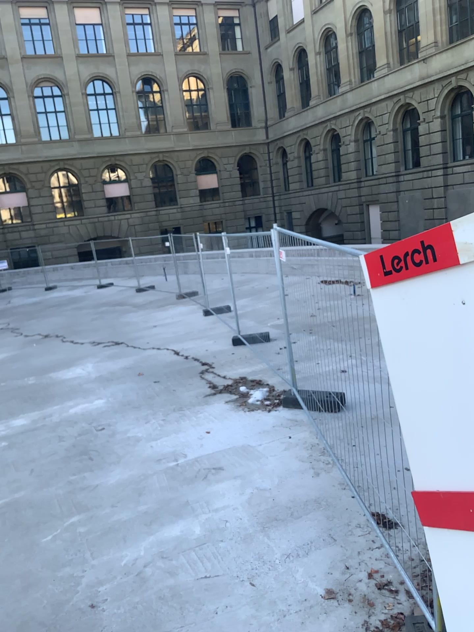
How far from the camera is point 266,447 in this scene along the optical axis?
4891 mm

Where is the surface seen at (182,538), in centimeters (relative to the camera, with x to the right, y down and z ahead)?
(-38, 162, 374)

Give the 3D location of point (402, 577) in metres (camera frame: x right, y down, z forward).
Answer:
(0.99, 1.60, 3.15)

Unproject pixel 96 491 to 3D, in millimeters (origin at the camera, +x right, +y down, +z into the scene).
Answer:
(-1187, 1549, 4488)

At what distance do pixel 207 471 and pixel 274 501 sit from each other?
2.46ft

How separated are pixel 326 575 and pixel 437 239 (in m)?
2.37

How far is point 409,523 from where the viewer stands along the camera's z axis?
3654mm

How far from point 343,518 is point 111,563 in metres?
1.64

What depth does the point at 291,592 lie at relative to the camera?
125 inches

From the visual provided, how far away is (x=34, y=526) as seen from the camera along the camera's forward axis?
411 centimetres

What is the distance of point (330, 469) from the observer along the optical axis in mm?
4445

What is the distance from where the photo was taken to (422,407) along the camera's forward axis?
2047 millimetres

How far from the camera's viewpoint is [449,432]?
6.49ft

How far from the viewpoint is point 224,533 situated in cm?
375

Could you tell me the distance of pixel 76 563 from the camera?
3617mm
